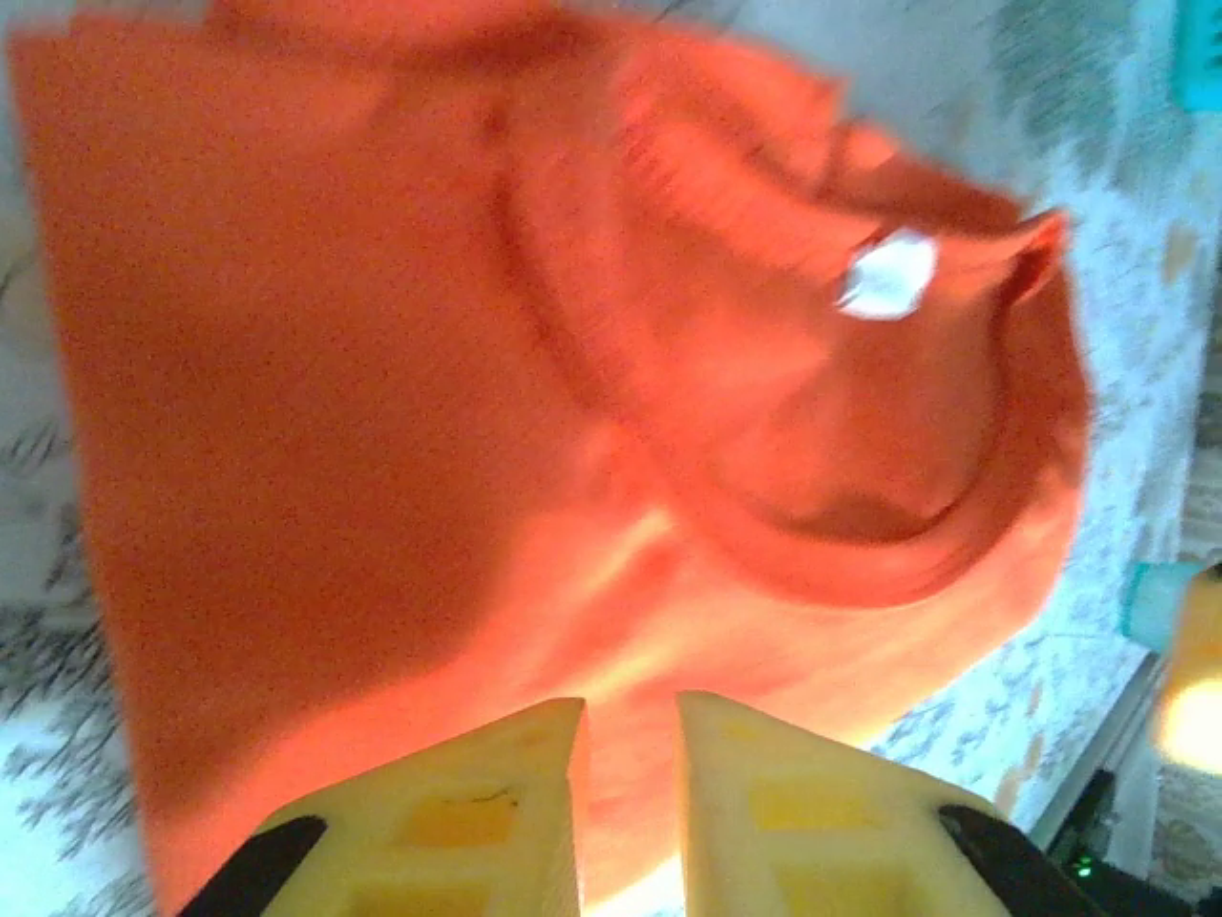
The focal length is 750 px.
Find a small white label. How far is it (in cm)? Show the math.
Pixel: (888, 274)
Edges: (868, 320), (909, 233)
Size in the image = sqrt((909 - 868)**2 + (320 - 233)**2) = 96 px
Real size ~ 2.0 cm
Distance = focal length * real size / size in the image = 750 * 2.0 / 96 = 15.6 cm
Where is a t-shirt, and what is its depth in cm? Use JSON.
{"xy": [344, 383], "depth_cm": 9.7}
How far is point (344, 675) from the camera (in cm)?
10.1
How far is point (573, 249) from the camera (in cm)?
10.5
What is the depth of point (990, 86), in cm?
24.5
